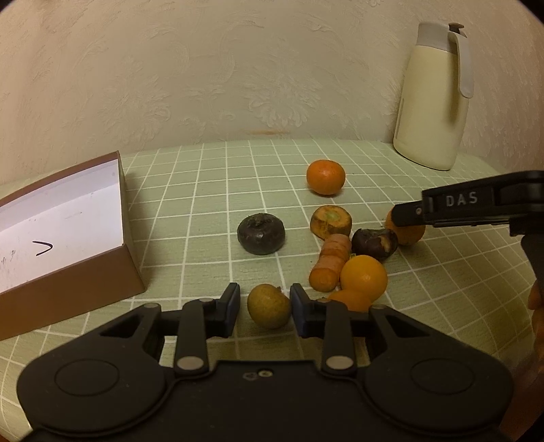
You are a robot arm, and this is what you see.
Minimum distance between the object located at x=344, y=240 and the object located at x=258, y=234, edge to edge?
3 cm

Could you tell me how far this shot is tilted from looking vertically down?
53 degrees

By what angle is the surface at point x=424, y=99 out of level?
88 degrees

